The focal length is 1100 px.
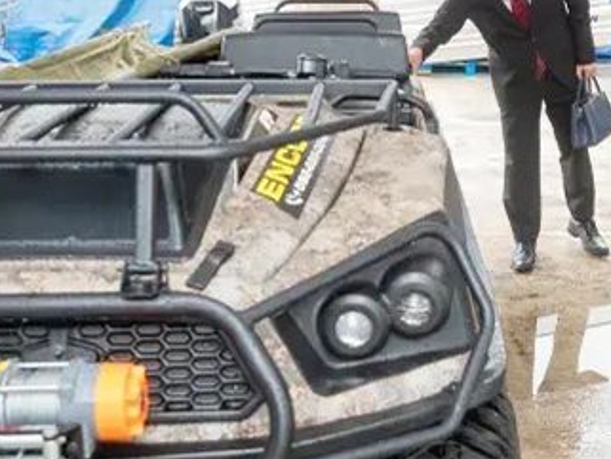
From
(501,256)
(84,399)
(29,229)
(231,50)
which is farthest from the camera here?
(501,256)

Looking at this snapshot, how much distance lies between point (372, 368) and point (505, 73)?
343 cm

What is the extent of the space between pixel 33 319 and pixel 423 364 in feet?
2.14

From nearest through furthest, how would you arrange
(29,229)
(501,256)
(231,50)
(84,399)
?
(84,399) → (29,229) → (231,50) → (501,256)

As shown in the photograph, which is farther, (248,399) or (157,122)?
(157,122)

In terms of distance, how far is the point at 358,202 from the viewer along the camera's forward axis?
6.94 ft

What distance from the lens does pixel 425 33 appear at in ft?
16.5

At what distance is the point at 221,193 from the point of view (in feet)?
6.97

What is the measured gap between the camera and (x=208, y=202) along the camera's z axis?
2.07 metres

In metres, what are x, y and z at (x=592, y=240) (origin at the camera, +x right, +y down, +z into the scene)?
(1.45, 0.06, 5.43)

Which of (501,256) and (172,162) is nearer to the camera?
(172,162)

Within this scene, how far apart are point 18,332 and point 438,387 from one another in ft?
2.39

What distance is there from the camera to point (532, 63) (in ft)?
16.5

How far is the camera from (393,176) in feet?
7.26

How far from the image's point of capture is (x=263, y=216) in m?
2.07

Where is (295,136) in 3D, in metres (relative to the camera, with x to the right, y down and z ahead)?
(-0.02, -0.16, 1.92)

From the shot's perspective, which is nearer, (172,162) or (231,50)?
(172,162)

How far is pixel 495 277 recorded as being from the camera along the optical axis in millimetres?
5202

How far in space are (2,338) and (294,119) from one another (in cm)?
87

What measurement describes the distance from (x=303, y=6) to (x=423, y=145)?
257 cm

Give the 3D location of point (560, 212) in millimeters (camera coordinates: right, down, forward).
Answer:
(1489, -96, 6300)

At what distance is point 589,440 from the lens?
11.5ft

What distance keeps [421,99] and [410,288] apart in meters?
1.08
